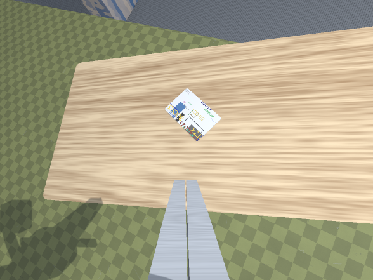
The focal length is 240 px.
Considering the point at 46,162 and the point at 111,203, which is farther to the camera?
the point at 46,162

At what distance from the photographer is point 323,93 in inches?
13.88

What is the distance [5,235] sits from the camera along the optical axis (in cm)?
41.5

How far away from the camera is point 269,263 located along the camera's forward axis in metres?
0.30

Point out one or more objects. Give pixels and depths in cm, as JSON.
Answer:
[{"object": "card", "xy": [193, 114], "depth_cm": 39.6}]

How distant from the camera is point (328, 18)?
4.519ft

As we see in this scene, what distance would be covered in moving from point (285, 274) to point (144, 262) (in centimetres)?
18.6

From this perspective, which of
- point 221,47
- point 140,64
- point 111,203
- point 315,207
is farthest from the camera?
point 140,64

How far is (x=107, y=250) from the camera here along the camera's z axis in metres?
0.36

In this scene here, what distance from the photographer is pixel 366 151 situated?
314 mm

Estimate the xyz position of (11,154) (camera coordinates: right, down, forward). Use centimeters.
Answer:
(-35.0, 2.9, 47.3)

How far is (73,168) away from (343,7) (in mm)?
1655

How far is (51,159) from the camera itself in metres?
0.44

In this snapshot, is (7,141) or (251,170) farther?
(7,141)

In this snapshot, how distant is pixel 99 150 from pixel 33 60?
0.32 m

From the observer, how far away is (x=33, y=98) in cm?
50.9

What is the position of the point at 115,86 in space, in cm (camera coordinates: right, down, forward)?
(-13.6, -10.3, 46.0)

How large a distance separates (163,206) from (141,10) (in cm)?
183.1
